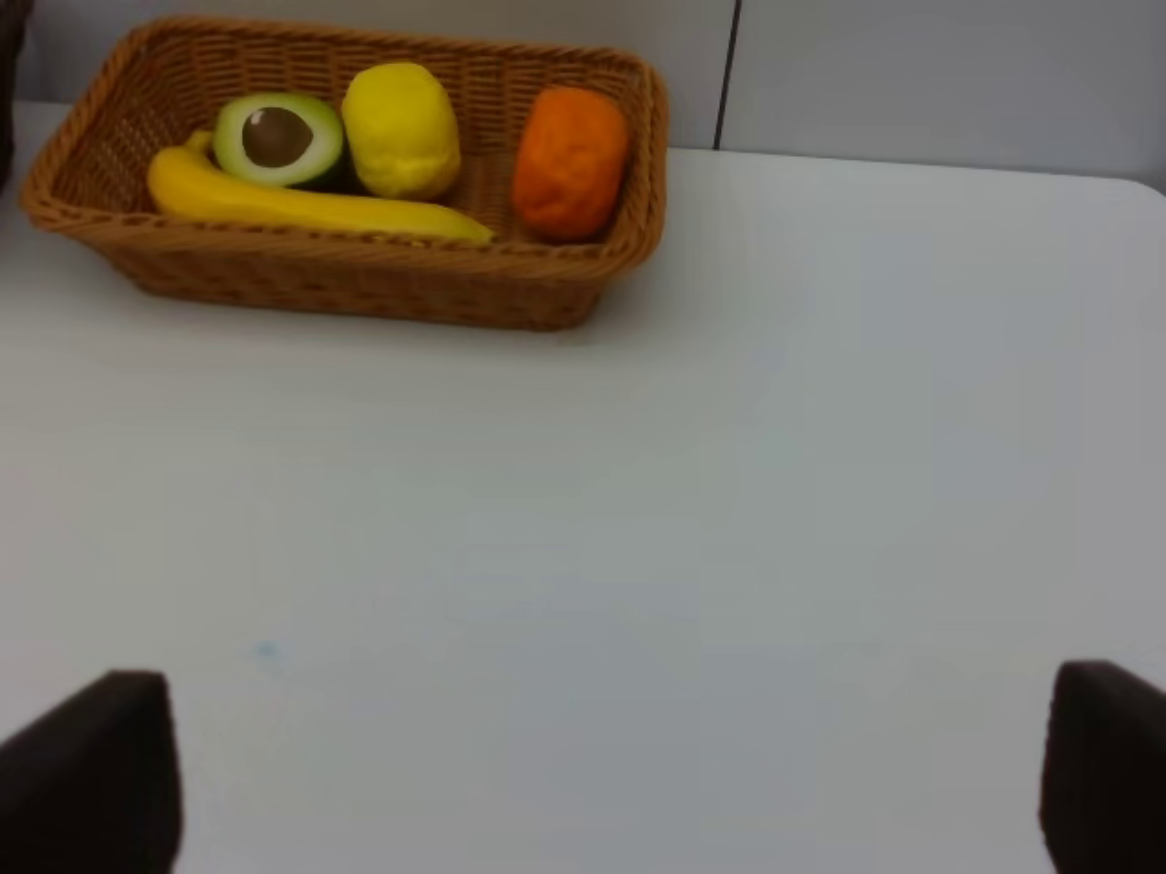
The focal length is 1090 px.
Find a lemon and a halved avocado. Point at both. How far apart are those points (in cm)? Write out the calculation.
Lemon: pixel (398, 110), depth ≈ 55.2 cm
Halved avocado: pixel (281, 141), depth ≈ 55.9 cm
Offset across the image ≈ 6.1 cm
Depth offset = 55.9 - 55.2 = 0.7 cm
Straight-line distance = sqrt(offset across the image^2 + depth offset^2) = sqrt(6.1^2 + 0.7^2) = 6.1 cm
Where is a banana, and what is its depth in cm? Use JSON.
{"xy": [188, 190], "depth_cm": 54.3}
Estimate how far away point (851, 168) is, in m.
0.677
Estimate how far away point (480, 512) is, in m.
0.478
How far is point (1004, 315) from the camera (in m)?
0.586
